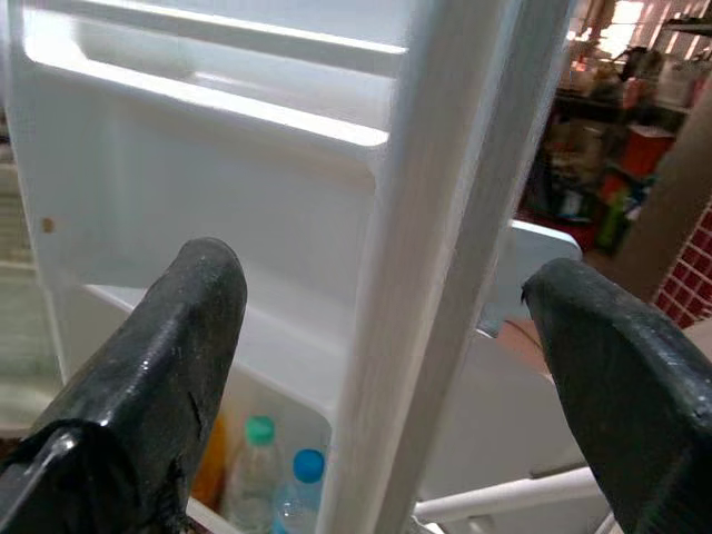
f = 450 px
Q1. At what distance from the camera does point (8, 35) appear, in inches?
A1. The depth is 13.3 in.

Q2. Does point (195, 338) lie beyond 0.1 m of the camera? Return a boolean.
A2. false

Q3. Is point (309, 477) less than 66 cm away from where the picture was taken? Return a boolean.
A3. true

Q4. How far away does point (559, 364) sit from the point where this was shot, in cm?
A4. It's about 8.8 cm away.

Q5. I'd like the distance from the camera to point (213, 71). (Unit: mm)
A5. Estimated at 302 mm.

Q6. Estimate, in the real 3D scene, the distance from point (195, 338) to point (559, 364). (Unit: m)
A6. They're about 0.069 m apart.

